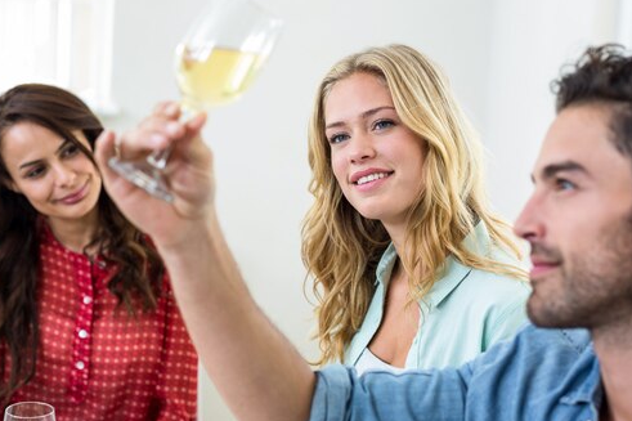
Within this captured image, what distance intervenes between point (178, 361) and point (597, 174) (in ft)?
4.80

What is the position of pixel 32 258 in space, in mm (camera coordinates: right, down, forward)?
(-672, 113, 2393)

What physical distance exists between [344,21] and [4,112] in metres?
1.38

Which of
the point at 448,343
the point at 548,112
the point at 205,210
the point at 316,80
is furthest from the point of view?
the point at 316,80

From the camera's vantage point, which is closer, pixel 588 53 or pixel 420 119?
pixel 588 53

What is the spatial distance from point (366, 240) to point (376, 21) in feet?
5.05

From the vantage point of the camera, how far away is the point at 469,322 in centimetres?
173

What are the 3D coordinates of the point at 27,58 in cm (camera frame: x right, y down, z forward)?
(-99, -52, 346)

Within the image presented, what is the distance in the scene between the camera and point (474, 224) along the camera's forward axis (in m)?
1.91

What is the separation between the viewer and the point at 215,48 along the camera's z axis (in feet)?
3.37

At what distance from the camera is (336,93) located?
1.91 m

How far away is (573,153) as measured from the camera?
1111mm

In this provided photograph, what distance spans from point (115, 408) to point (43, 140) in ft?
2.12

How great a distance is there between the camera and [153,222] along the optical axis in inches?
41.9

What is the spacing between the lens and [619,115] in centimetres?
111

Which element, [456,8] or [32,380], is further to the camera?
[456,8]

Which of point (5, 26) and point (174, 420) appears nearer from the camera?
point (174, 420)

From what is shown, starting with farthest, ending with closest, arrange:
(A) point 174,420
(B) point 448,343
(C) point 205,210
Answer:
(A) point 174,420 → (B) point 448,343 → (C) point 205,210

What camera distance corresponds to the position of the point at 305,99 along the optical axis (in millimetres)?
3401

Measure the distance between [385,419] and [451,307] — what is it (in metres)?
0.48

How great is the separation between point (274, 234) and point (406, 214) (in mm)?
1594

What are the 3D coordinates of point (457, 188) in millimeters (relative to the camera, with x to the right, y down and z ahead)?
(262, -40, 1844)

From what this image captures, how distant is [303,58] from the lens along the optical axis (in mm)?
3380
